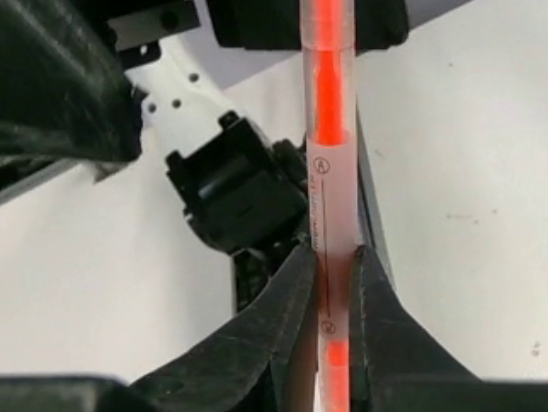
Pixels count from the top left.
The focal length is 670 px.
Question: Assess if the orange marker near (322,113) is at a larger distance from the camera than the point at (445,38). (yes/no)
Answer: no

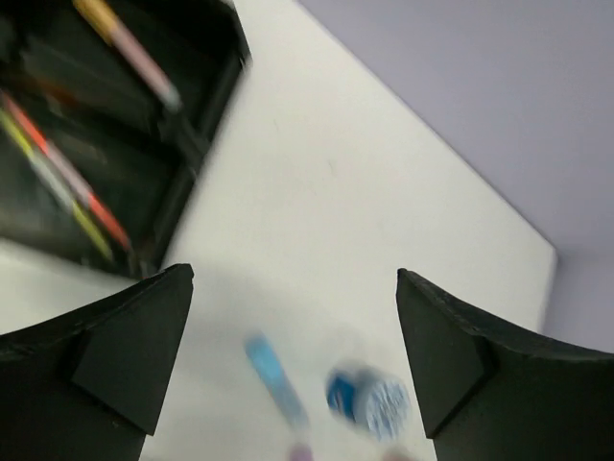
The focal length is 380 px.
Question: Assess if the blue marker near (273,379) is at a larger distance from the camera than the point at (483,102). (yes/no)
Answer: no

